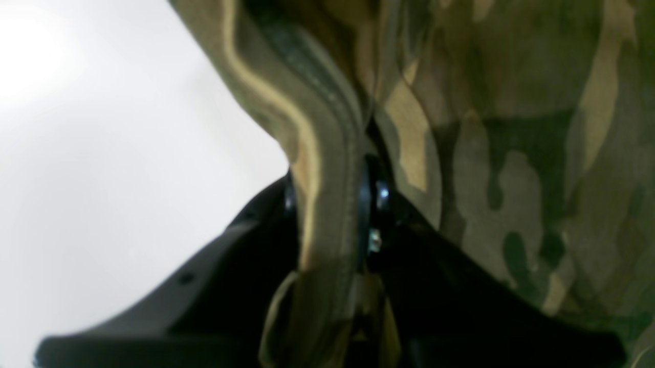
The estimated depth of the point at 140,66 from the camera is five inches.
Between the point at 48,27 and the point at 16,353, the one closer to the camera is the point at 48,27.
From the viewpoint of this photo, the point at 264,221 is three inches away.
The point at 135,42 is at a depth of five inches.
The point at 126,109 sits five inches from the camera.
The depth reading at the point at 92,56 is five inches.
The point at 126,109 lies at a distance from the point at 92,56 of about one inch.
